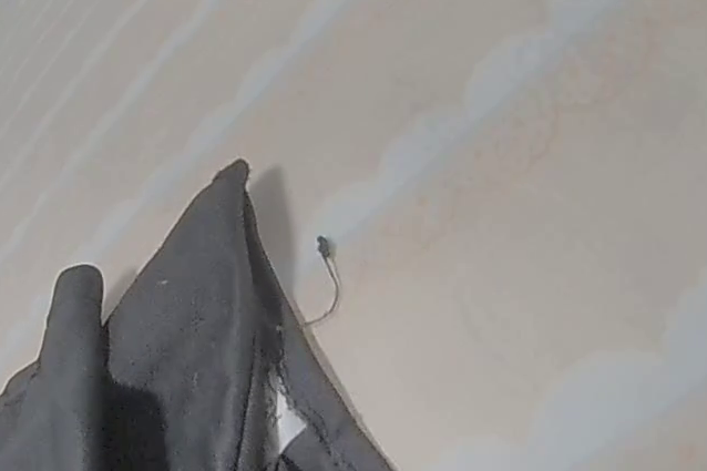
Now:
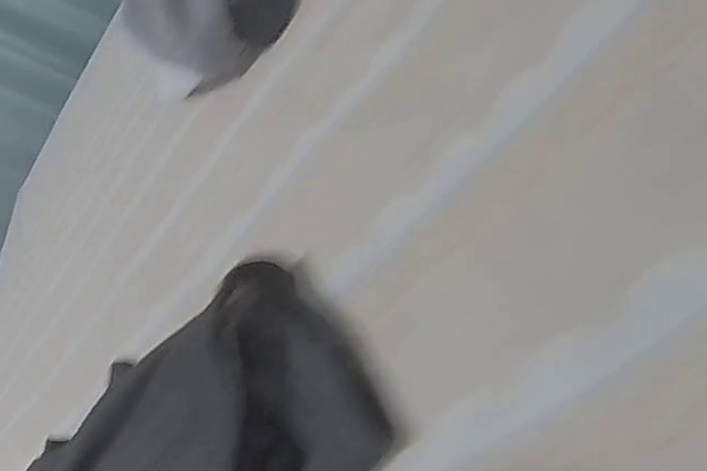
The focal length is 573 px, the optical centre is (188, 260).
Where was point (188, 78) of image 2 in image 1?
out of view
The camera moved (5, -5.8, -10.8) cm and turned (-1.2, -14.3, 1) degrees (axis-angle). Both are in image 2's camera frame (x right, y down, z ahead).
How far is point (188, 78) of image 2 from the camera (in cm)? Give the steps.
In image 1: out of view, so can't triangulate
Depth ≈ 38.6 cm
